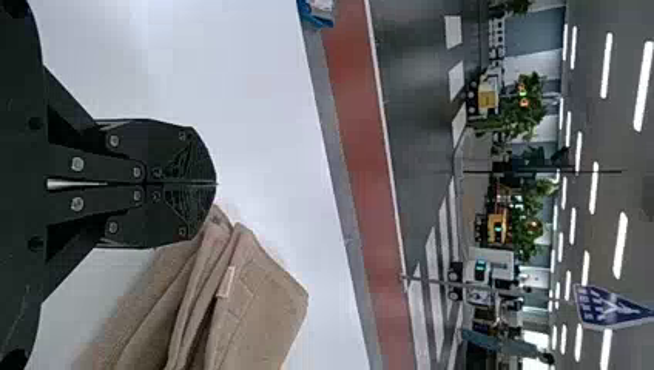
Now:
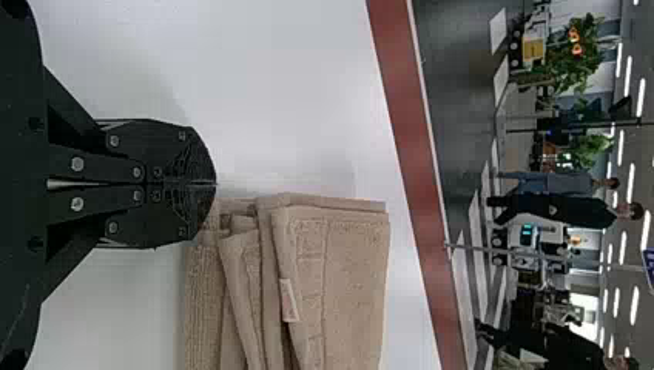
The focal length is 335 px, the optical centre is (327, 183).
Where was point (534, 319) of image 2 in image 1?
[488, 356]
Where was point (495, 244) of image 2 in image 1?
[452, 278]
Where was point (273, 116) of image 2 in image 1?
[226, 145]
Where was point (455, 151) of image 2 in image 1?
[414, 188]
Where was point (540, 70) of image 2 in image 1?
[494, 117]
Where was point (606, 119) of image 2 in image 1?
[549, 166]
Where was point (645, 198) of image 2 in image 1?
[585, 239]
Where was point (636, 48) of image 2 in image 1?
[574, 105]
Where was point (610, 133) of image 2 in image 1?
[555, 179]
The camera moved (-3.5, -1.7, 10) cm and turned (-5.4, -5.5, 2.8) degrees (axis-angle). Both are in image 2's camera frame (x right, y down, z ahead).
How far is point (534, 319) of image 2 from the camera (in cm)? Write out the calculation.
Match in image 1: (488, 356)
Lens distortion: small
Without the rotation = (488, 356) rotated by (5.4, 5.5, -2.8) degrees = (529, 317)
Disparity in x = 529 - 534 = -5 px, too small to triangulate
Estimated depth: about 801.0 cm
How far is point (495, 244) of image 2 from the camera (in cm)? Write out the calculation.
Match in image 1: (452, 278)
Lens distortion: small
Without the rotation = (452, 278) rotated by (5.4, 5.5, -2.8) degrees = (491, 241)
Disparity in x = 491 - 495 = -4 px, too small to triangulate
Estimated depth: about 582.1 cm
